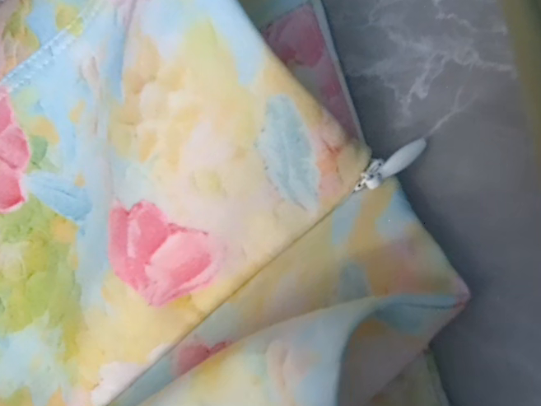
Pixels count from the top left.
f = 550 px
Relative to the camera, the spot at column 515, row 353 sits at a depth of 0.122 meters.
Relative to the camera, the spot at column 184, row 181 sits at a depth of 0.142 meters.
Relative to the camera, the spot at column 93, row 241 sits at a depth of 0.173 meters.
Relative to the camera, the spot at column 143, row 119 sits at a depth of 0.144 meters.
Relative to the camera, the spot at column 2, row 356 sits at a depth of 0.203 meters.
